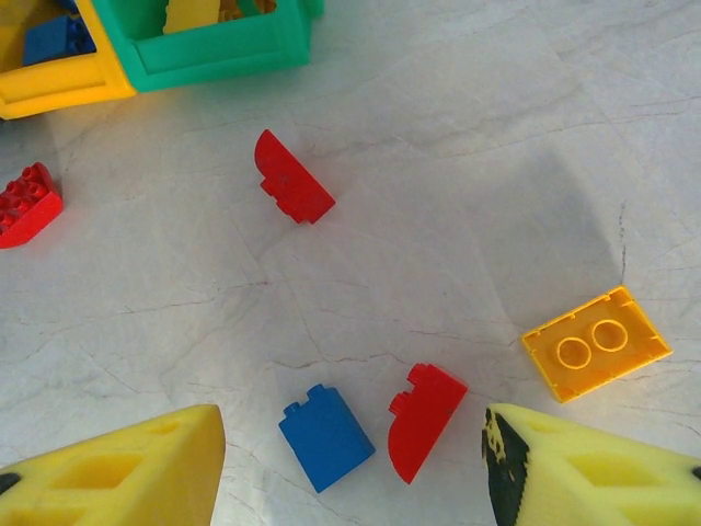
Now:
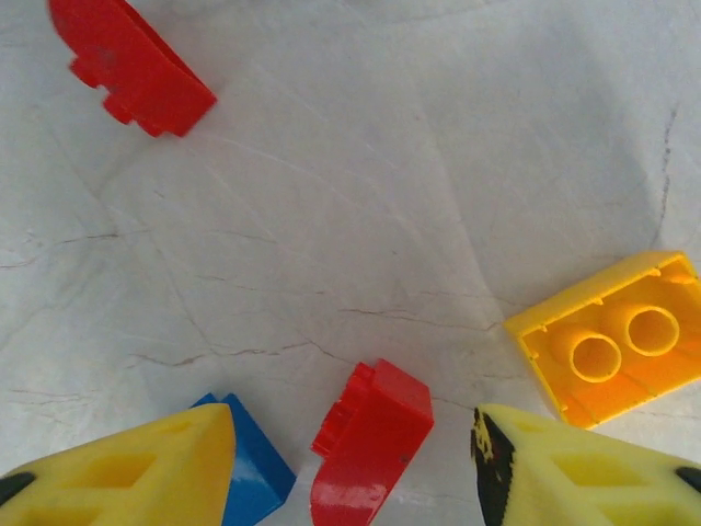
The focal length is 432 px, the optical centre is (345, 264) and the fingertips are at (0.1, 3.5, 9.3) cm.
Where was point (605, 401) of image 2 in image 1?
[582, 381]
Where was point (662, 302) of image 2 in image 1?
[614, 317]
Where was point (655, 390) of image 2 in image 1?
[615, 373]
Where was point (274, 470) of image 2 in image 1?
[361, 439]
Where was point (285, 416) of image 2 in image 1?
[369, 404]
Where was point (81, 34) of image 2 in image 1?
[270, 168]
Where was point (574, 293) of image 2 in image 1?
[559, 314]
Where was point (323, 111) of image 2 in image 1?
[400, 208]
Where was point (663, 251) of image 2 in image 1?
[614, 286]
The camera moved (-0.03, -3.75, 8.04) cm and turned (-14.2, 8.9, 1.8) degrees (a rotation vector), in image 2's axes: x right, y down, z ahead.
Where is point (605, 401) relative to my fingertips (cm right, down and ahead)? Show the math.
In image 1: (582, 381)
Lens distortion: small
With the camera's turn undone = (582, 381) rotated by (14.2, -8.9, -1.8) degrees = (497, 261)
Shift in y = 261 - 401 = -140 px
Pixels from centre = 261 - 264 = -3 px
Depth = (focal length * move down - pixels from centre * move ahead) / shift = (432 * (-3.75) - (-3) * 8.04) / (-140) = (-1620 - (-24.12)) / (-140) = -1595.88 / (-140) = 11.4 cm
Right of the camera = (x - centre x) * depth / focal length = (605 - 345) * 11.4 / 432 = 6.9 cm
Down from the camera = (y - centre y) * depth / focal length = (401 - 264) * 11.4 / 432 = 3.6 cm
Offset = (right, down, depth) - fingertips = (6.9, 3.6, 11.4) - (0.1, 3.5, 9.3) = (6.8, 0.1, 2.1) cm
Between the fingers? no
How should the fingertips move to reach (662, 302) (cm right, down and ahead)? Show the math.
In image 1: (614, 317)
Lens distortion: small
With the camera's turn undone = (614, 317) rotated by (14.2, -8.9, -1.8) degrees = (529, 202)
Shift in x = 529 - 662 = -133 px
Pixels from centre = 529 - 345 = 184 px
Depth = (focal length * move right - pixels from centre * move ahead) / shift = (432 * (-0.03) - 184 * 8.04) / (-133) = (-12.96 - 1479.36) / (-133) = -1492.32 / (-133) = 11.2 cm
Right of the camera = (x - centre x) * depth / focal length = (662 - 345) * 11.2 / 432 = 8.2 cm
Down from the camera = (y - centre y) * depth / focal length = (302 - 264) * 11.2 / 432 = 1.0 cm
Offset = (right, down, depth) - fingertips = (8.2, 1.0, 11.2) - (0.1, 3.5, 9.3) = (8.1, -2.5, 1.9) cm
Between the fingers? no
